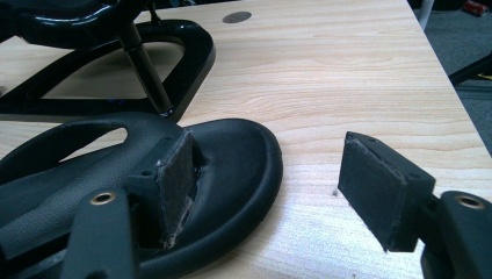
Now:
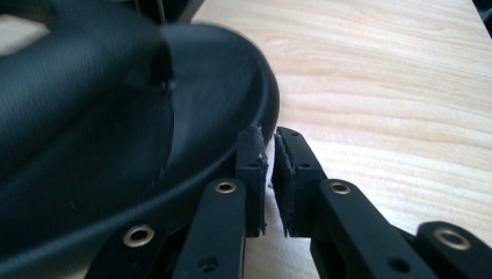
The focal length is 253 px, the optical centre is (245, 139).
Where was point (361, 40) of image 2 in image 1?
[319, 83]
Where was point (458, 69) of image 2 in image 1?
[403, 88]
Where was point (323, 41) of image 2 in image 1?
[288, 92]
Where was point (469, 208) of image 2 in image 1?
hidden
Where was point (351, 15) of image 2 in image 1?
[312, 66]
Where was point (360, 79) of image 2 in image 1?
[315, 114]
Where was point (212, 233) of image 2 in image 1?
on the gripper
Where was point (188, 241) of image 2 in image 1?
on the gripper
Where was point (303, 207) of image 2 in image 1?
on the gripper
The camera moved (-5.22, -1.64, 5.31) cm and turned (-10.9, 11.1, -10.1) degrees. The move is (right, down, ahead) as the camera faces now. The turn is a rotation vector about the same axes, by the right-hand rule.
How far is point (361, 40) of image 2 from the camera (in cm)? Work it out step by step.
Same point in image 1: (319, 83)
Lens distortion: small
Without the rotation = (319, 83) rotated by (10.9, -11.1, 10.1) degrees = (284, 43)
Parallax in x = 284 - 361 = -77 px
Pixels from centre = 284 - 245 = 39 px
Depth = (focal length * move right - pixels from centre * move ahead) / parallax = (253 * (-5.22) - 39 * 5.31) / (-77) = (-1320.66 - 207.09) / (-77) = -1527.75 / (-77) = 19.8 cm
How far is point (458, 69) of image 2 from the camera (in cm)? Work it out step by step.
Same point in image 1: (403, 88)
Lens distortion: small
Without the rotation = (403, 88) rotated by (10.9, -11.1, 10.1) degrees = (357, 67)
Parallax in x = 357 - 458 = -101 px
Pixels from centre = 357 - 245 = 112 px
Depth = (focal length * move right - pixels from centre * move ahead) / parallax = (253 * (-5.22) - 112 * 5.31) / (-101) = (-1320.66 - 594.72) / (-101) = -1915.38 / (-101) = 19.0 cm
